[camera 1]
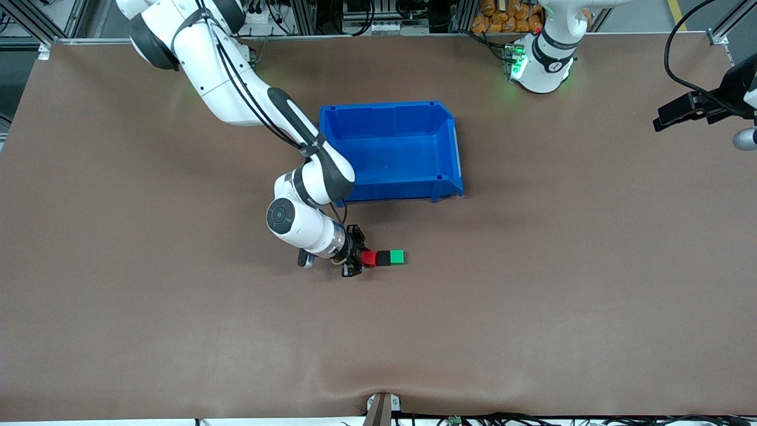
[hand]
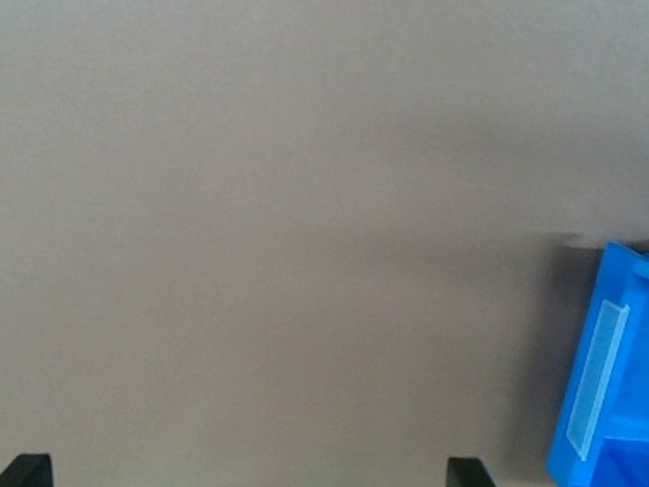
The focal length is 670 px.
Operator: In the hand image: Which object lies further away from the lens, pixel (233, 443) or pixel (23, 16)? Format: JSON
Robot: {"value": "pixel (233, 443)"}
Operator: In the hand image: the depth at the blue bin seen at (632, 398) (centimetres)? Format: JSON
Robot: {"value_cm": 68.7}
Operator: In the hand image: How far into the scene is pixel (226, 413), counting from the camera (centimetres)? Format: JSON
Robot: {"value_cm": 69.1}
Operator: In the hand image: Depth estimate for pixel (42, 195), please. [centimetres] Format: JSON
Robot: {"value_cm": 61.2}
